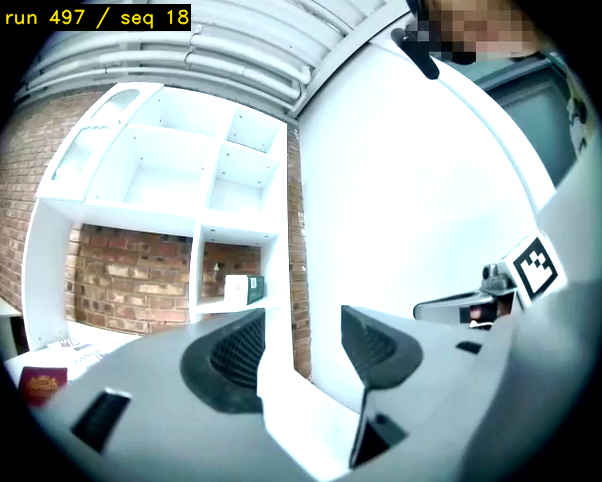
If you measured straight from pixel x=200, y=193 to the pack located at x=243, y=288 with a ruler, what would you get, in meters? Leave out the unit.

0.315

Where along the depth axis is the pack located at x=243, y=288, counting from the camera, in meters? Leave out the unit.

0.379

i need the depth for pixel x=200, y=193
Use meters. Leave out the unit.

0.367

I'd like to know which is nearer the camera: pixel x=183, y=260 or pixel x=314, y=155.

pixel x=183, y=260

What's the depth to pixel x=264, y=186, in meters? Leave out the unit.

0.735

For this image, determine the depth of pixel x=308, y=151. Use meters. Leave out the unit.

1.044

